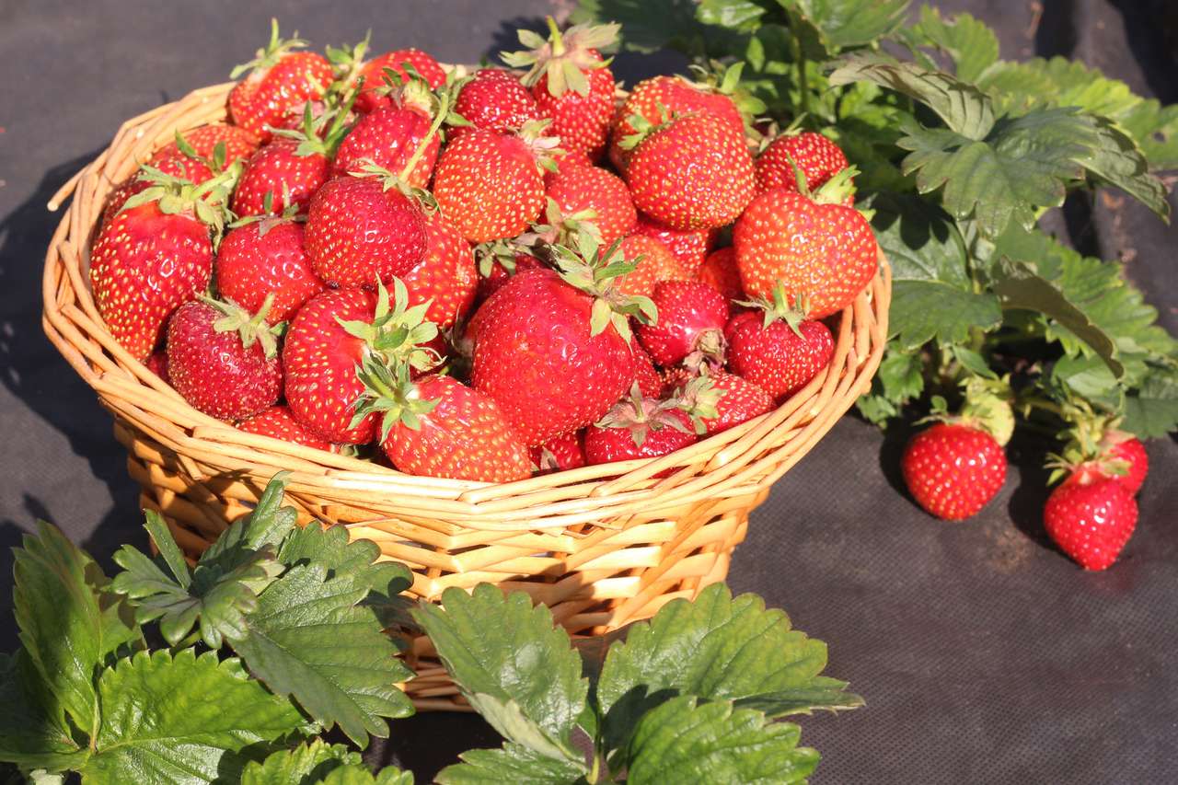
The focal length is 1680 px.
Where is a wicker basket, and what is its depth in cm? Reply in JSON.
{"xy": [444, 520], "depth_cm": 43.6}
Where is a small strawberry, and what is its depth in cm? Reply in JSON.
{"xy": [806, 247], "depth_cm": 51.0}
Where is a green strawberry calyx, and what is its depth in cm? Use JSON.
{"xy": [562, 55], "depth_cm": 54.6}
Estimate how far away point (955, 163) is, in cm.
55.3
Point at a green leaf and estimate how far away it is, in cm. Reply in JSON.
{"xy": [708, 659], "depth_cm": 40.2}
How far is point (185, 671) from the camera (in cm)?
40.5
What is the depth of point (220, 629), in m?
0.387
